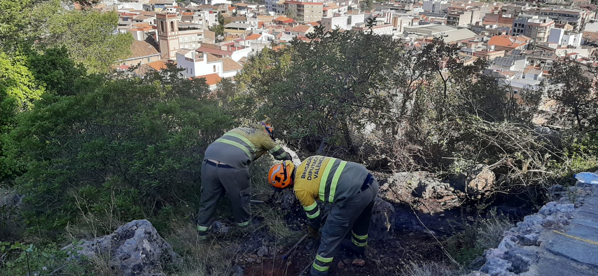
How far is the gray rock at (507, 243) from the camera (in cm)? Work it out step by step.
Edge pixels: (498, 244), (516, 244)
Actual size ≈ 14.2 cm
Size in pixels = 516 - 498 = 18 px
Focal length ≈ 390 px
Depth = focal length · actual size / size in pixels = 390 · 14.2 / 18 = 307.7 cm
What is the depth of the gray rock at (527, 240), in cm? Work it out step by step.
Edge pixels: (517, 236), (539, 236)
Actual size ≈ 18.3 cm
Size in pixels = 539 - 517 = 22 px
Depth = focal length · actual size / size in pixels = 390 · 18.3 / 22 = 324.4 cm
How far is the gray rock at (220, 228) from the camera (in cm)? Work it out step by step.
Edge pixels: (212, 224), (228, 232)
Actual size ≈ 21.5 cm
Size in pixels = √((228 - 212)² + (232 - 224)²) = 18 px
Depth = focal length · actual size / size in pixels = 390 · 21.5 / 18 = 465.8 cm
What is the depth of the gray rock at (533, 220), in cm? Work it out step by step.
Edge pixels: (523, 219), (543, 219)
Actual size ≈ 18.6 cm
Size in pixels = 543 - 523 = 20 px
Depth = focal length · actual size / size in pixels = 390 · 18.6 / 20 = 362.7 cm
